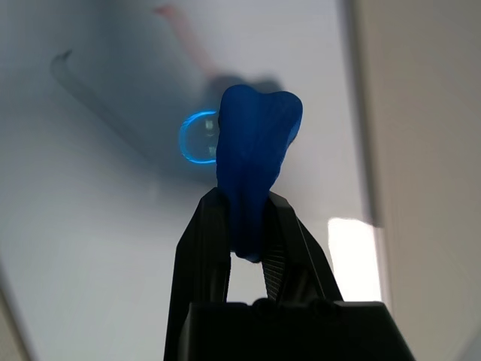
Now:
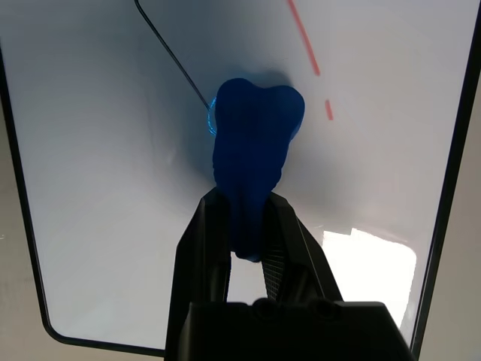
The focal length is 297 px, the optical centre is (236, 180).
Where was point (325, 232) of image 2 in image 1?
hidden
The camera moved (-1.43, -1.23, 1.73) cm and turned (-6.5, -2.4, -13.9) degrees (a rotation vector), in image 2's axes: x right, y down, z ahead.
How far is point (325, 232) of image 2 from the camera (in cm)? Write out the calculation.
In image 1: hidden, so can't triangulate
Depth: about 17.9 cm
